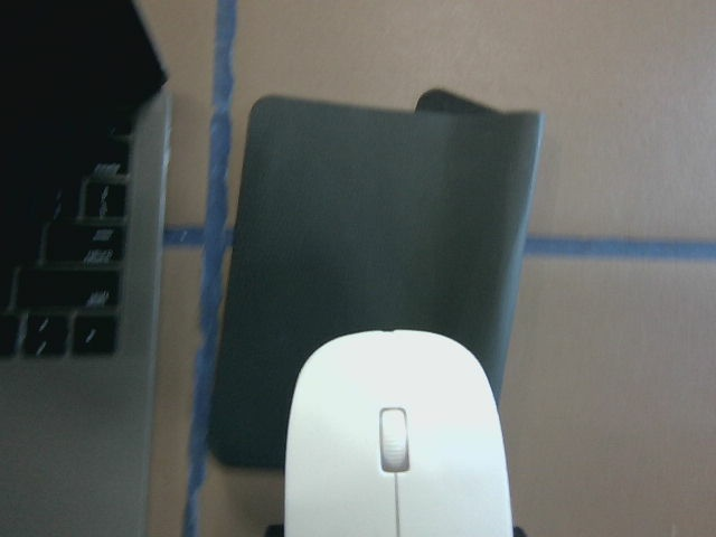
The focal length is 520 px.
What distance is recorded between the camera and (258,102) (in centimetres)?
24.4

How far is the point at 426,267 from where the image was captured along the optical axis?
0.775ft

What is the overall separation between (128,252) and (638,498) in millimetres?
248

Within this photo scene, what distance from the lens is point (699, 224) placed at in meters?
0.26

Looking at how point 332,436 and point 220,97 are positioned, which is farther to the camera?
point 220,97

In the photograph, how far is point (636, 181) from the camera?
257mm

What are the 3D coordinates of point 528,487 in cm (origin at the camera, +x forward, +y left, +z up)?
(22.6, -7.4, -9.4)

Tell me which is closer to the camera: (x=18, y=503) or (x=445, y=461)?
(x=445, y=461)

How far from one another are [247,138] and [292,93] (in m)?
0.03

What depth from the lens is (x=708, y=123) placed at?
26.7 cm

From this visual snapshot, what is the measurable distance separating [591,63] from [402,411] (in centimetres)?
22.2

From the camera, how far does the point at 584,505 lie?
227 millimetres

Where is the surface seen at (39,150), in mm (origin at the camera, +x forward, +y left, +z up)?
(225, 138, 52)

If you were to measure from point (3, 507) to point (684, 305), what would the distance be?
0.31 m

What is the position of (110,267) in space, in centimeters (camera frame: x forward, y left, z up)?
(22.0, 10.5, 0.2)

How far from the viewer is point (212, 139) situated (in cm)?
23.9

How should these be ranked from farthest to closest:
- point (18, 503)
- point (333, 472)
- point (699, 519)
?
point (699, 519), point (18, 503), point (333, 472)

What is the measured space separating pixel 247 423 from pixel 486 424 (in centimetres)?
11.8

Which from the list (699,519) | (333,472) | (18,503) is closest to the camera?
(333,472)

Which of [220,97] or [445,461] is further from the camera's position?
[220,97]

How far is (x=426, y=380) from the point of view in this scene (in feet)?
0.45

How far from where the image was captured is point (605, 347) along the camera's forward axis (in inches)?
9.47
